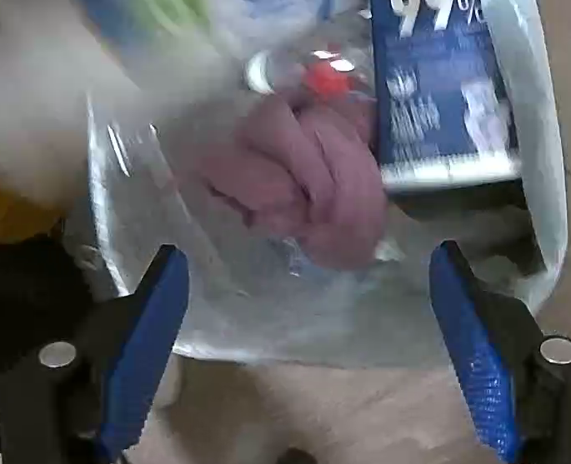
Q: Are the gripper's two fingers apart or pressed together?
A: Wide apart
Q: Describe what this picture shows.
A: A gripper with blue-padded fingers is above a pale, translucent bag or lined container holding a crumpled mauve cloth, a dark blue package with white lettering and a clear item with a red part, with a blurry object at the upper left.
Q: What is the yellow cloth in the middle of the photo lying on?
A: The cloth is a dusty purple-pink rather than yellow, and it lies in a pale plastic-like container or bag.
Q: How far is point (x=127, y=197) from me, looking through this camera? (in inches)
A: 9.0 in.
Q: What's the camera's distance to the lined bin located at (x=532, y=104)? (in inches)
A: 5.0 in.
